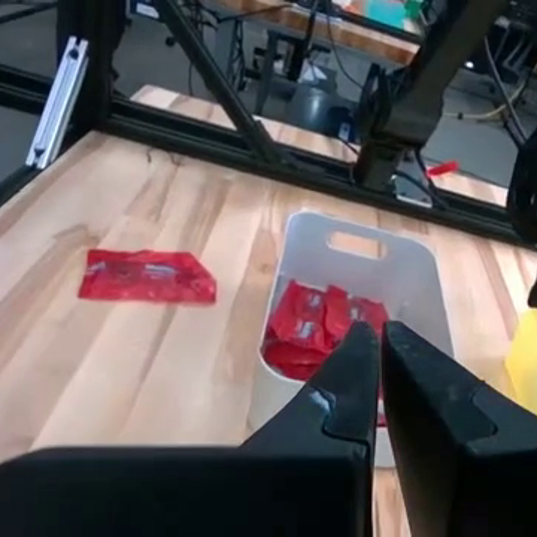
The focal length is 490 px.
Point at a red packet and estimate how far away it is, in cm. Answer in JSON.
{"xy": [154, 276], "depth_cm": 42.4}
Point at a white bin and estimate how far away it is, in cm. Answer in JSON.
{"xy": [393, 278], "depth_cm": 47.2}
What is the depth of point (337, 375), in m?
0.08
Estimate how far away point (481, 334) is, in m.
0.50
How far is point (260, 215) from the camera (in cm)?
55.9
